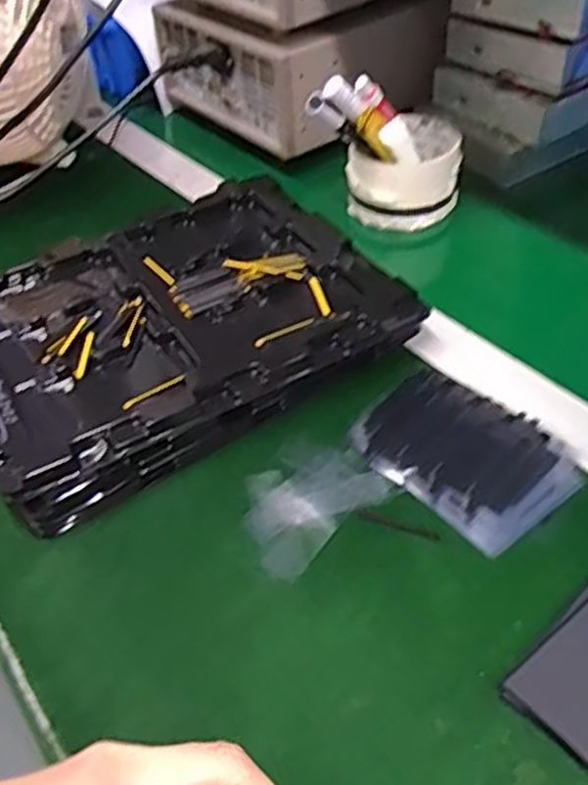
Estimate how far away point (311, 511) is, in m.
0.396
